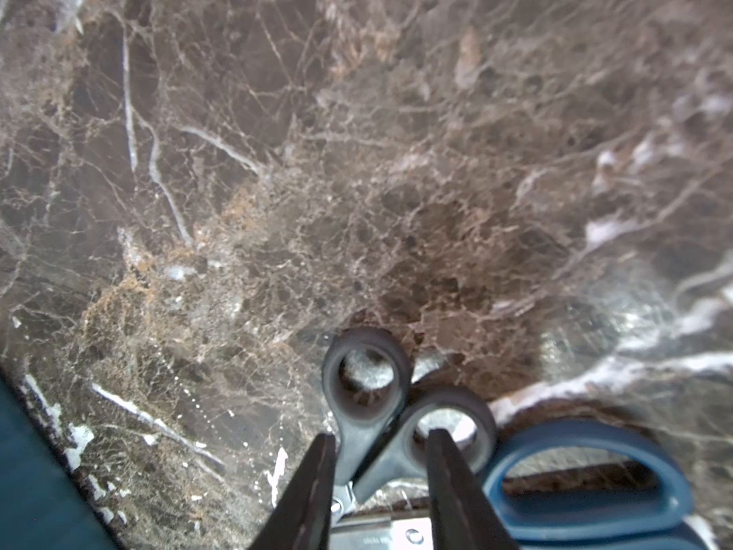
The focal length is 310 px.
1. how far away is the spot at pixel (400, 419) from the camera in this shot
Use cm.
about 10.8 cm
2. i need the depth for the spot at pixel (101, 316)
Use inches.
about 6.1 in
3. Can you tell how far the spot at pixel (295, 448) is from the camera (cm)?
about 13.7 cm
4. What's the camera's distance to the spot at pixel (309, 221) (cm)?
about 10.7 cm
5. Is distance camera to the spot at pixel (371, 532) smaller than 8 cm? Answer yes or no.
no
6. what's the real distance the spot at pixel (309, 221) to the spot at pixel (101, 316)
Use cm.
about 12.4 cm
